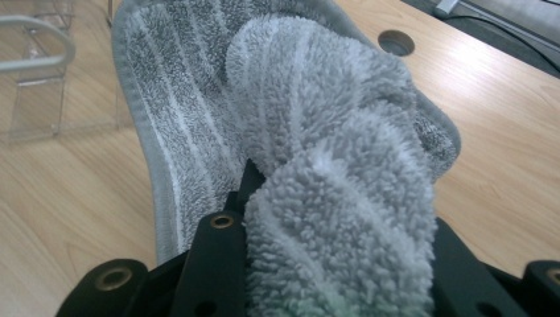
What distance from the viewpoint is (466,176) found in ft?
0.987

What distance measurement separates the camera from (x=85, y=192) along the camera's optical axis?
0.264 metres

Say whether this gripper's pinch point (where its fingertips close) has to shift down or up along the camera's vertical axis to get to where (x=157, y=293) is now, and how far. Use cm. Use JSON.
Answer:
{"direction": "down", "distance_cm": 2.5}

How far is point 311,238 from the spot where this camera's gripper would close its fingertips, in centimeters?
4.7

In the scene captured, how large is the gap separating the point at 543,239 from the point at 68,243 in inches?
17.28

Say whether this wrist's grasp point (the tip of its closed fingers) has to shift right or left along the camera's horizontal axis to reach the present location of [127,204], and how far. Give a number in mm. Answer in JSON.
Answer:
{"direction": "left", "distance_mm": 148}

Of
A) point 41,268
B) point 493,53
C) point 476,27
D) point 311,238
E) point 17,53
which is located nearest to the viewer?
point 311,238

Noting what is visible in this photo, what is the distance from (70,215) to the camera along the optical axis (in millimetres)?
254

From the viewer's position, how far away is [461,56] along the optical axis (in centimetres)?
38.0

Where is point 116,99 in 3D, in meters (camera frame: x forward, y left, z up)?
(0.311, 0.177, 0.064)

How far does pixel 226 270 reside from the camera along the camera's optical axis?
0.196 feet

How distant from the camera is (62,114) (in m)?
0.298

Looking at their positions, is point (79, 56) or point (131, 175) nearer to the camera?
point (131, 175)

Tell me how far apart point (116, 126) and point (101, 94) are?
0.048 metres

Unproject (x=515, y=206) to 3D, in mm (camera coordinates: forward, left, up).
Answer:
(290, -241, -50)

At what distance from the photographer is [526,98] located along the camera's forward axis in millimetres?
355

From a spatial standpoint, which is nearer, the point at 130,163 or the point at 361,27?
the point at 130,163

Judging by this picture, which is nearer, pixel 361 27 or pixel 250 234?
pixel 250 234

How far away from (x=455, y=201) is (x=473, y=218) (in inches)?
0.89

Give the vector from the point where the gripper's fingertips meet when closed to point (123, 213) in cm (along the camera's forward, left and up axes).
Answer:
(14.6, 15.0, -4.3)

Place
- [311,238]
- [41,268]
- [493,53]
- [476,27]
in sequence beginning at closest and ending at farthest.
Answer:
[311,238] < [41,268] < [493,53] < [476,27]

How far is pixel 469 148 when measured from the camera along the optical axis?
1.039ft

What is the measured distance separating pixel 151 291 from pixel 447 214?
291mm

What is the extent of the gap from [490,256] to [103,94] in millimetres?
425

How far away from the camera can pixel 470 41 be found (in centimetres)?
39.4

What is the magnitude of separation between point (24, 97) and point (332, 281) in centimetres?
38.5

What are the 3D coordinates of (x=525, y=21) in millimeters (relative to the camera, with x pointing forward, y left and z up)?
(1415, -1216, 675)
